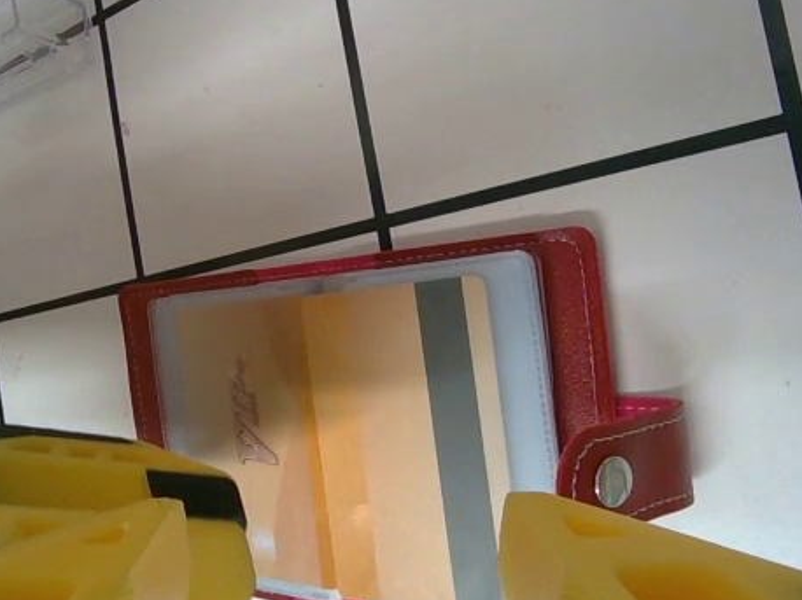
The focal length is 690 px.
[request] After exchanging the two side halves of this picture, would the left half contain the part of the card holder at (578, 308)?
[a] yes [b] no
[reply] a
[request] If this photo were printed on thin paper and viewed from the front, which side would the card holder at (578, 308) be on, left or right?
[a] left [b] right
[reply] b
